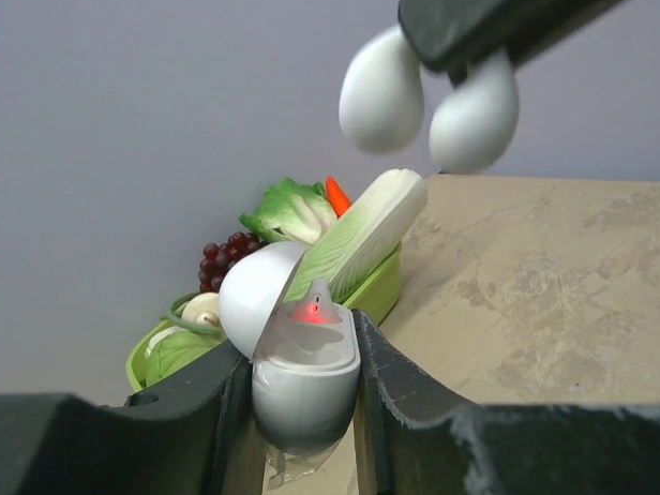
Tell me the distance between the camera and the surface at <488, 151>. [centimeters] Leave out the unit. -> 6.1
Tell me the distance between the camera and the surface at <55, 272>. [centimeters] Leave out the unit. -> 53.6
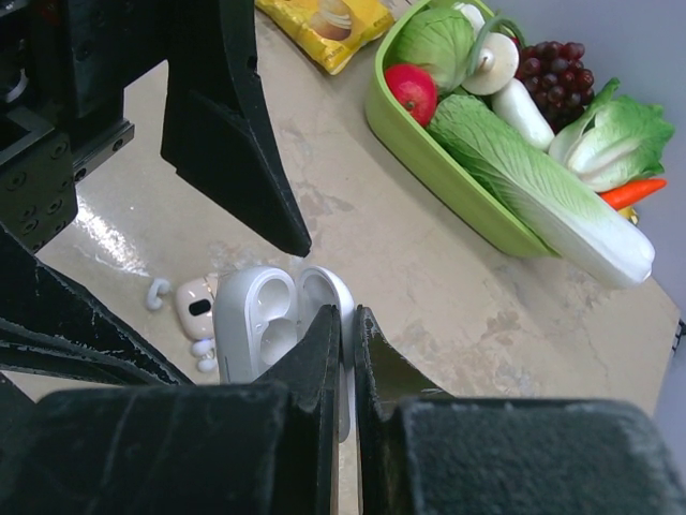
Tell me the distance between the camera and the surface at <642, 276>. [centimeters] Leave out the unit. -> 43.9
Tell me the distance between the camera and the surface at <60, 128>. [centimeters] Leave out the unit. -> 13.0
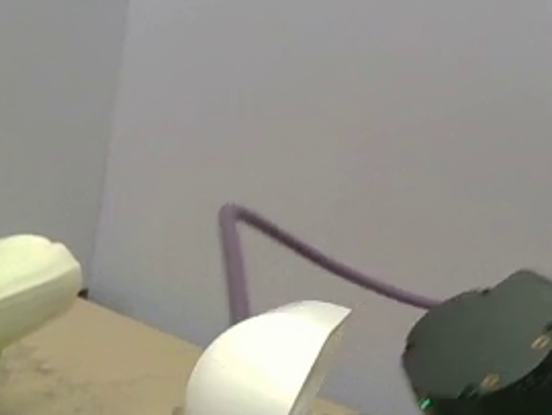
Tell me the distance between the camera and the surface at <62, 291>. [centimeters] Leave out the unit. -> 61.2
Tell me the distance between the camera and the surface at <526, 117>. [centimeters] Leave out the unit. -> 75.6
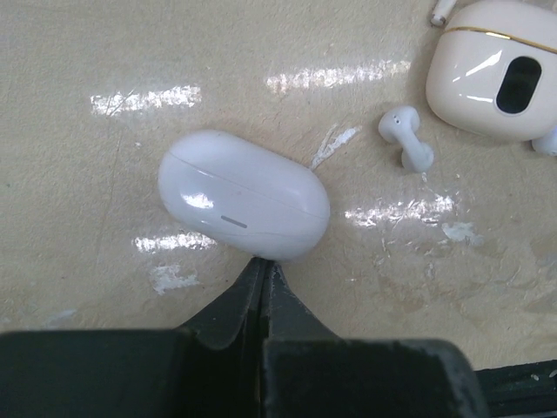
Tell me the distance between the camera and the surface at <184, 97>. [centimeters] Leave out the unit. -> 13.7
Tell me the distance between the camera and the surface at <376, 360>. [centimeters] Leave out the unit. -> 3.2
